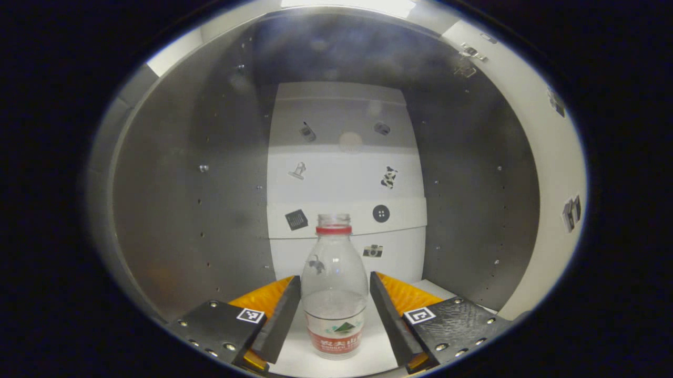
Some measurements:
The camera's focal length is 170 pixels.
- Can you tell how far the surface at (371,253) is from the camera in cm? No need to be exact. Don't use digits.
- thirty-four centimetres
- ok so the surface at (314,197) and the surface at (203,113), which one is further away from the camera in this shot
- the surface at (314,197)
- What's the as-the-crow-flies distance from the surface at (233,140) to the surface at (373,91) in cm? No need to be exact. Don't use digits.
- forty-two centimetres
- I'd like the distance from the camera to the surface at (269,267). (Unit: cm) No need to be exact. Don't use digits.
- twenty-nine centimetres
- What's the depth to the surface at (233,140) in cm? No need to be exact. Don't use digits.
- eighteen centimetres
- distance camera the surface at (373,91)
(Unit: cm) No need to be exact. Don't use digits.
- forty-one centimetres
